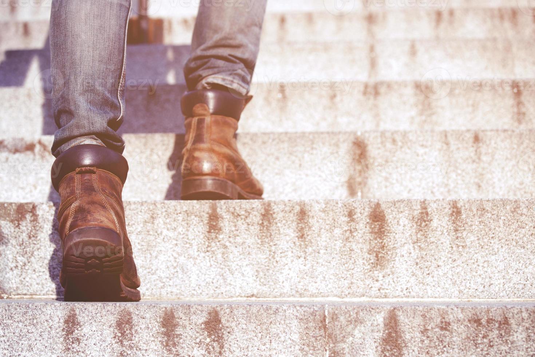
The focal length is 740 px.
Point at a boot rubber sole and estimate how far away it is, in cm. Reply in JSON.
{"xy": [212, 190], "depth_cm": 126.1}
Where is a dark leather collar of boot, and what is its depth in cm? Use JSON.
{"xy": [88, 160], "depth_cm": 106.2}
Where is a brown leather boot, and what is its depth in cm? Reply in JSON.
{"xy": [93, 226], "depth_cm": 100.3}
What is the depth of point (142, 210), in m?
1.215
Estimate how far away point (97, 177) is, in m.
1.069
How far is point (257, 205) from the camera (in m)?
1.200
